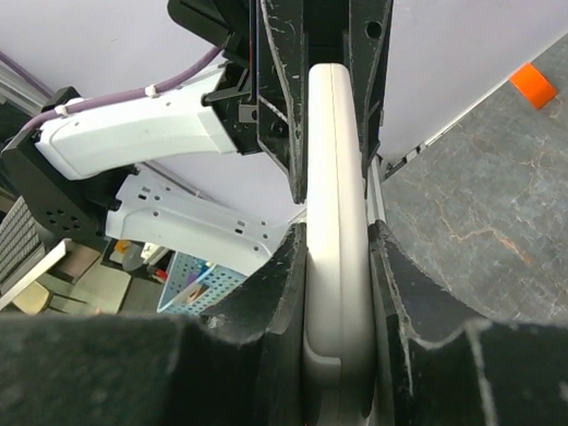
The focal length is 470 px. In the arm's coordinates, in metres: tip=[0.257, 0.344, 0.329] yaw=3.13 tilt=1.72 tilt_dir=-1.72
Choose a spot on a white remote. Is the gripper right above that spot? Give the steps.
White remote: pixel (339, 306)
Where the gripper would land: right of the picture
Gap right in the picture ≈ 0.013 m, after correcting for the viewing angle (in raw pixels, the point is left of the landing spot)
Gap up in the picture ≈ -0.043 m
Picture right, in the arm's axes = (cos(yaw), sin(yaw)) = (cos(3.13), sin(3.13)) = (-1.000, 0.012)
Picture up, in the arm's axes = (-sin(yaw), cos(yaw)) = (-0.012, -1.000)
Move = gap right × picture right + gap up × picture up = 0.013 × (-1.000, 0.012) + (-0.043) × (-0.012, -1.000) = (-0.012, 0.043) m
New position = tip + move = (0.257, 0.344) + (-0.012, 0.043) = (0.245, 0.387) m
Distance to move = √((-0.012)² + 0.043²) = 0.045 m
Lined up (within 0.02 m)? 0.045 ≥ 0.02, so no
